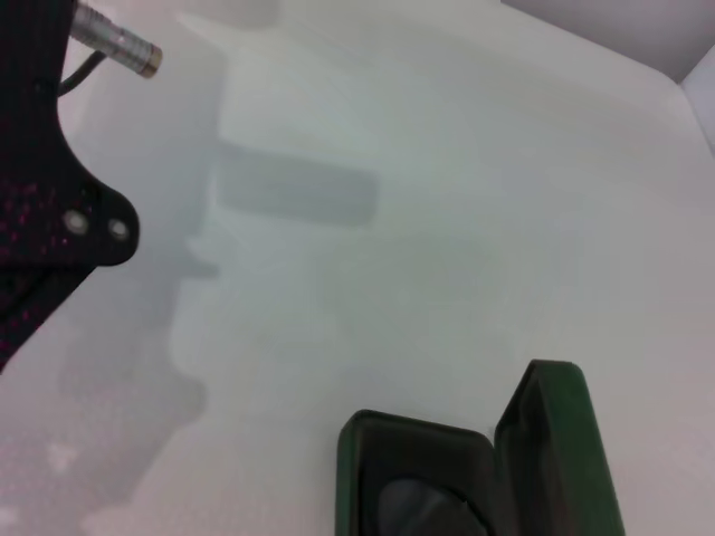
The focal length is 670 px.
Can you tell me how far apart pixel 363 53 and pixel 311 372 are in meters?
0.263

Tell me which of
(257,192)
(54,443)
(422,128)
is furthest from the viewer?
(422,128)

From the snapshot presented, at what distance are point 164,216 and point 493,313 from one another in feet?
0.595

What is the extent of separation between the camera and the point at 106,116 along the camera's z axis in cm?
34.5

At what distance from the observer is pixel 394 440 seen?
27.8cm

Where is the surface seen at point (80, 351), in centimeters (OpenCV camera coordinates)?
(-11.1, 3.2, 26.8)

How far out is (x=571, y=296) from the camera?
412mm

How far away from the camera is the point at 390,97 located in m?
0.458

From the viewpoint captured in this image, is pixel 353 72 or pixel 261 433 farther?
pixel 353 72

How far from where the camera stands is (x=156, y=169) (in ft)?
1.109

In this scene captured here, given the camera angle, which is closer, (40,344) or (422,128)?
(40,344)

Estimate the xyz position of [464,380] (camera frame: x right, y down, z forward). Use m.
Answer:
(0.049, 0.055, 0.338)

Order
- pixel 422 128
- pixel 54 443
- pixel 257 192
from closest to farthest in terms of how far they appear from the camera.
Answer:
pixel 54 443
pixel 257 192
pixel 422 128

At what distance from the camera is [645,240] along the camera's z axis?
48.2 centimetres

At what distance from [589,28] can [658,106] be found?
97mm

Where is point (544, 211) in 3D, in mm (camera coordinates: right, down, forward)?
(120, -39, 454)

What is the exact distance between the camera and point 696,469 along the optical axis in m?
0.366

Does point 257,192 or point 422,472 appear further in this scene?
point 257,192

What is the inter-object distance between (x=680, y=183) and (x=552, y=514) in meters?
0.417

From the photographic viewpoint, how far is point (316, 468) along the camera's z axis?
279 millimetres

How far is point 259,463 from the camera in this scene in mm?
270

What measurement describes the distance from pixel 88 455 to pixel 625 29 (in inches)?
23.59

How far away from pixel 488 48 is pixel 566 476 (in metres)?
0.426
